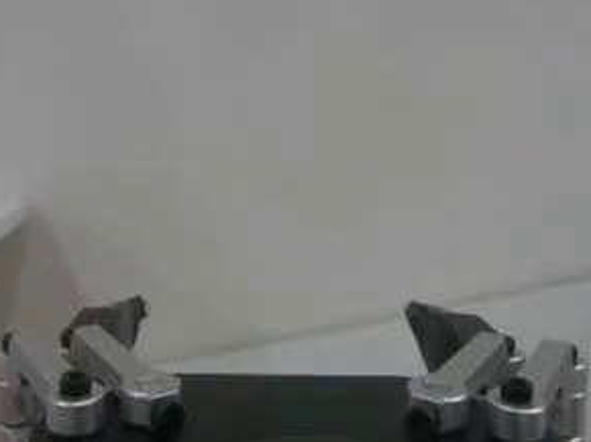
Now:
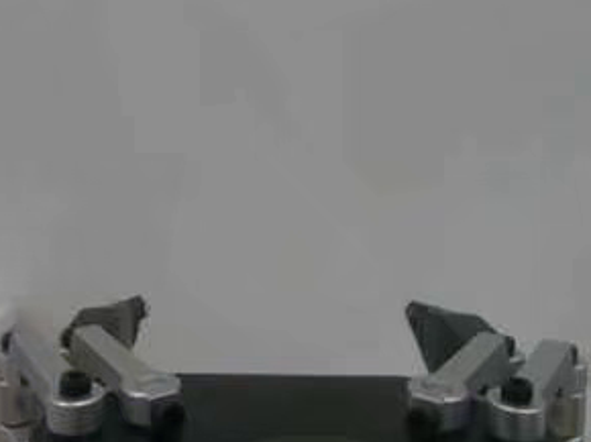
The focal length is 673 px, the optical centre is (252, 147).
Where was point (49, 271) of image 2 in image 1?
[61, 166]
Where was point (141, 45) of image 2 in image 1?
out of view
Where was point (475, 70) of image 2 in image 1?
out of view
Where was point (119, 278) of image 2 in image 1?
[130, 172]
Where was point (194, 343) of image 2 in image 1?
[207, 236]
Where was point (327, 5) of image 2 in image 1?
out of view
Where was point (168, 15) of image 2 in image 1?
out of view
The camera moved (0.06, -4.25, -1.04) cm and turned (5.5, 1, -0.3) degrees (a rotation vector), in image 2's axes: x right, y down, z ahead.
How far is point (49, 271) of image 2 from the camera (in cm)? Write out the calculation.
Match in image 1: (61, 166)
Lens distortion: small
Corrected for the turn = (61, 166) rotated by (-5.5, -1, 0.3) degrees = (47, 230)
Disparity in y = 230 − 271 = -41 px
Pixels from centre = 230 − 147 = 83 px
Depth = (focal length × move down − pixels from centre × move ahead) ÷ disparity = (673 × (-4.25) − 83 × (-1.04)) ÷ (-41) = (-2860.25 − (-86.32)) ÷ (-41) = -2773.93 ÷ (-41) = 67.7 cm
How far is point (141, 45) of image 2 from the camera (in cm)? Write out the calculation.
Match in image 1: out of view, so can't triangulate
Estimated depth ≈ 64.9 cm
